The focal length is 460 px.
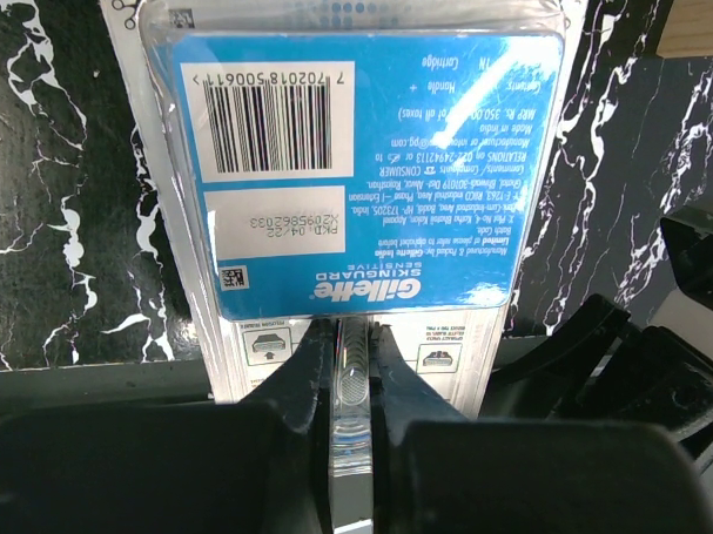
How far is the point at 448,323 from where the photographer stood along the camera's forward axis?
138 millimetres

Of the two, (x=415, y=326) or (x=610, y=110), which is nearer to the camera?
(x=415, y=326)

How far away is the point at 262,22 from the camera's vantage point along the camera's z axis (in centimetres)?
8.8

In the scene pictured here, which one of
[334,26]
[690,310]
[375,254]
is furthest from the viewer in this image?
[690,310]

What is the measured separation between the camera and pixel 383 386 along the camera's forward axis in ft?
0.305

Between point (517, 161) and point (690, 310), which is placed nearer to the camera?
point (517, 161)

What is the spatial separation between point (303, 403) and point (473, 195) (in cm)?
6.2

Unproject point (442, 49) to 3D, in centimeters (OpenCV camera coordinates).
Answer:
(1.7, -4.3, 9.2)

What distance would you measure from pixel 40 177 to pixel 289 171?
16.9 cm

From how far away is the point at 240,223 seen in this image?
10.7 cm

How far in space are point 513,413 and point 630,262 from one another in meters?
0.317

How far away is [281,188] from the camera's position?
10.3 cm

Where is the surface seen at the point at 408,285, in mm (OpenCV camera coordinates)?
(14, 5, 121)

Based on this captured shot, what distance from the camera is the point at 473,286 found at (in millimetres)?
127

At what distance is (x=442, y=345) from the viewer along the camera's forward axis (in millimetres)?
144

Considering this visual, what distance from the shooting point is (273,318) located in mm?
124

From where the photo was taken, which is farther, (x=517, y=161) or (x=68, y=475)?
(x=517, y=161)

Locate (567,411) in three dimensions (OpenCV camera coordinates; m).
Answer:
(0.100, 0.069, 0.213)

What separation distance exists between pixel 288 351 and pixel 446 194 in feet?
0.215

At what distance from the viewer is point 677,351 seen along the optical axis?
179 mm

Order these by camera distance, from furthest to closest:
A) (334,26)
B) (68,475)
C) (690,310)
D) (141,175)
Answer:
(141,175) → (690,310) → (334,26) → (68,475)

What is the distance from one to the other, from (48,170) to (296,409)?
19.6cm

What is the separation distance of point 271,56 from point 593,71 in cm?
34.0
